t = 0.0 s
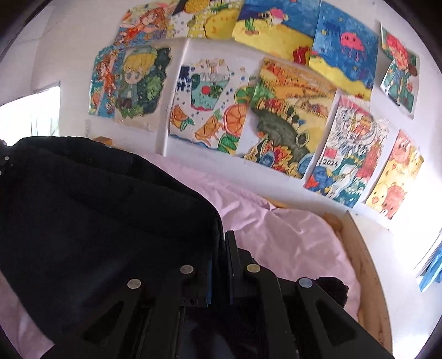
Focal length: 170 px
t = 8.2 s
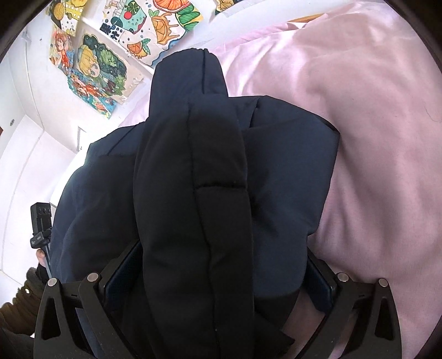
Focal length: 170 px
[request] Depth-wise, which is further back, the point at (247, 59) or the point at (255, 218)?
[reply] the point at (247, 59)
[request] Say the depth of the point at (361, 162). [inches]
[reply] 2.5 inches
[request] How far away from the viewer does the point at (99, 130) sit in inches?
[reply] 35.7 inches
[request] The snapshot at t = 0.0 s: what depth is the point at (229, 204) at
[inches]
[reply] 19.3 inches
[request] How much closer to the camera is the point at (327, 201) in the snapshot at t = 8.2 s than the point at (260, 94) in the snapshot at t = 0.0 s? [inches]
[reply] 14.1 inches
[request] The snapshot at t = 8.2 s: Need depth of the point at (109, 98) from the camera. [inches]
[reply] 22.3 inches
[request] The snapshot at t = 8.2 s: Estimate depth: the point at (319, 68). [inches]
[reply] 3.8 inches
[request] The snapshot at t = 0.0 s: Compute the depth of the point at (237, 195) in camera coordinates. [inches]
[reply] 20.7 inches
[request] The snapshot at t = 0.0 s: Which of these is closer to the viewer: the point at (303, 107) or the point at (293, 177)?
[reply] the point at (303, 107)
